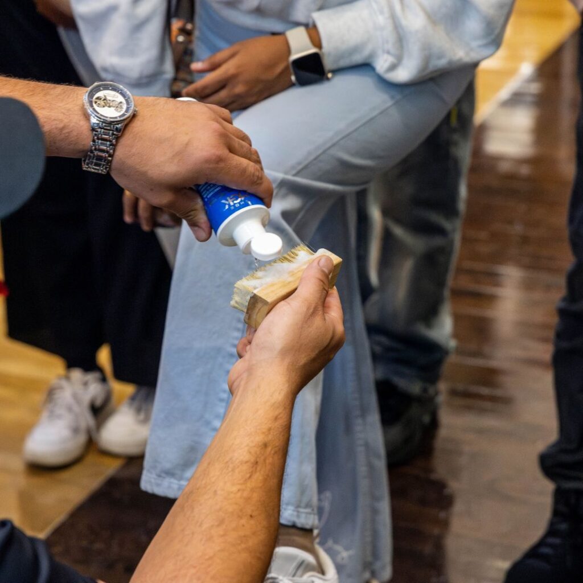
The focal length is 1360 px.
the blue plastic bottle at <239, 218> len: 17 cm
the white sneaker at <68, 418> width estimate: 9 cm
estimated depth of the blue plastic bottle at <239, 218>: 126 cm
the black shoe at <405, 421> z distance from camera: 204 cm
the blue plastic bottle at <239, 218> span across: 5 cm
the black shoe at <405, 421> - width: 11 cm
